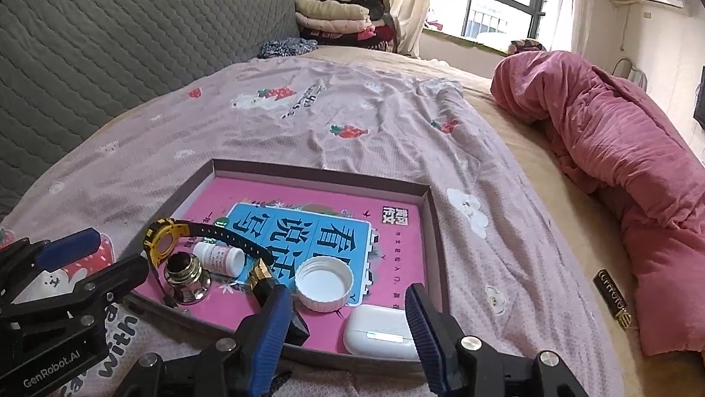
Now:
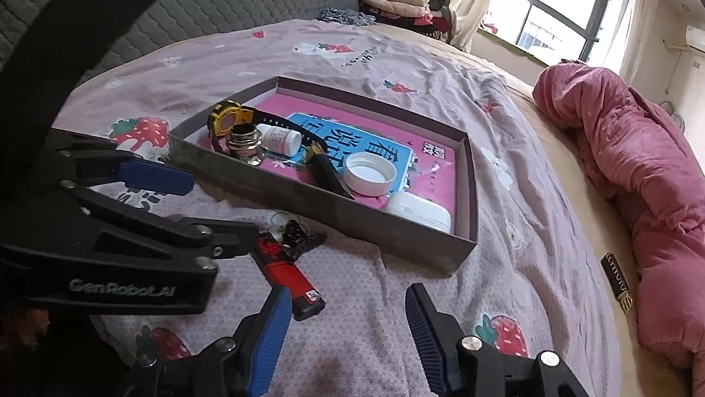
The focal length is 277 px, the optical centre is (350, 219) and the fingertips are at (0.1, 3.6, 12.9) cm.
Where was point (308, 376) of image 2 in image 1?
out of view
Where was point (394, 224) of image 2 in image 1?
[358, 362]
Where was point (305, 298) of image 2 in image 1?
out of view
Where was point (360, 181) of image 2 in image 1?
[315, 302]
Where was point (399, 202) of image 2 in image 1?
[360, 326]
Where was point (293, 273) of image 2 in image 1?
out of view
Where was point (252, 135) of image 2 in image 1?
[190, 268]
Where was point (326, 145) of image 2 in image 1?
[271, 255]
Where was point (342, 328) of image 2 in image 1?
out of view
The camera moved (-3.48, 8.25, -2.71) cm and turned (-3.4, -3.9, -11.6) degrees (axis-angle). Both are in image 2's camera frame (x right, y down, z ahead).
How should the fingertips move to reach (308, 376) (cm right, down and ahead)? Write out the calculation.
Match in image 1: out of view, so can't triangulate
Depth by eye ~ 14.4 cm
Right of the camera ~ -2.5 cm
Down from the camera ~ 9.3 cm
From the fingertips = (right, down, depth) - fingertips = (-2.5, 9.3, 14.4) - (0.1, 3.6, 12.9) = (-2.6, 5.7, 1.5) cm
Would the fingertips close on that exact spot? no
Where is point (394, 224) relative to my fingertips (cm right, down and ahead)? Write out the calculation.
Match in image 1: (358, 362)
Lens distortion: too large to triangulate
Depth by eye ~ 20.4 cm
Right of the camera = (x - centre x) * depth / focal length = (394 - 350) * 20.4 / 277 = 3.2 cm
Down from the camera = (y - centre y) * depth / focal length = (224 - 219) * 20.4 / 277 = 0.4 cm
From the fingertips = (right, down, depth) - fingertips = (3.2, 0.4, 20.4) - (0.1, 3.6, 12.9) = (3.1, -3.2, 7.5) cm
Would the fingertips close on that exact spot? no
